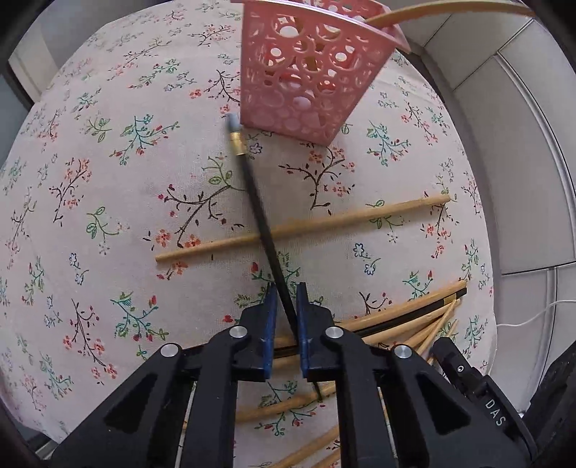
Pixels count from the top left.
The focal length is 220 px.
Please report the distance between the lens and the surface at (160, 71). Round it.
14 cm
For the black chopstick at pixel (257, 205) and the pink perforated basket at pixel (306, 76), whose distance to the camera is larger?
the black chopstick
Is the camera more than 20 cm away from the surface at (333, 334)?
no
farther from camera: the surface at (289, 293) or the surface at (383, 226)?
the surface at (383, 226)
